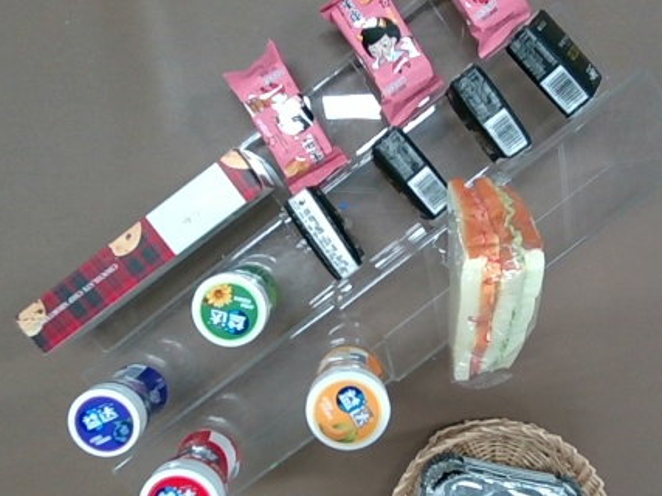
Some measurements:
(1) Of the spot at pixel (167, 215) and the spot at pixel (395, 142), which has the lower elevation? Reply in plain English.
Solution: The spot at pixel (167, 215) is lower.
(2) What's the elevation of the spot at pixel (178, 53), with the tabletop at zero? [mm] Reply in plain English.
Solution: It's 0 millimeters up.
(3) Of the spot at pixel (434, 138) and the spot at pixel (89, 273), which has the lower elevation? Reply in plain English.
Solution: It's the spot at pixel (434, 138).
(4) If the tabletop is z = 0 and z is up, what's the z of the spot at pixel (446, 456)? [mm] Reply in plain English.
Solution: It's 59 millimeters up.
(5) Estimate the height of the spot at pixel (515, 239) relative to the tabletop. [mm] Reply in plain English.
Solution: It's 240 millimeters up.
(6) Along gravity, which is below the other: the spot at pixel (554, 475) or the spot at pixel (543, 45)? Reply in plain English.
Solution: It's the spot at pixel (554, 475).
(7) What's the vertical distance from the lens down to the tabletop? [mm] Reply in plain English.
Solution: It's 603 millimeters up.
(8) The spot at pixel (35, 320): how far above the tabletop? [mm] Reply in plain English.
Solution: It's 113 millimeters up.
